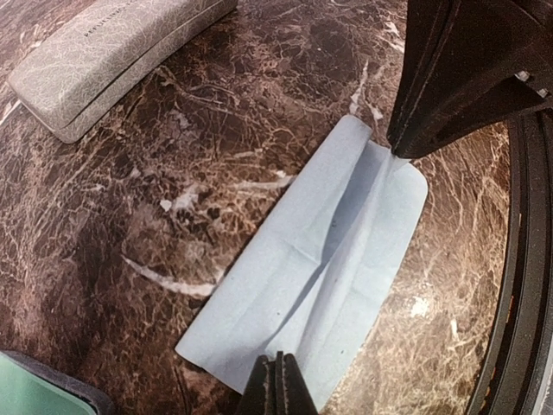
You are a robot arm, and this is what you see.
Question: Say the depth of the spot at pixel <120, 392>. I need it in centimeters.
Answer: 9.9

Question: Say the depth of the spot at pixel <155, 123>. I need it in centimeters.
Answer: 14.6

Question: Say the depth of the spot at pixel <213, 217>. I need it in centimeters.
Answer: 12.9

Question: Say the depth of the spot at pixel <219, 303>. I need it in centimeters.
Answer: 11.5

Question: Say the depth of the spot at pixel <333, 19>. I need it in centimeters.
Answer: 18.9

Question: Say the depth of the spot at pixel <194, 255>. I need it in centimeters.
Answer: 12.3

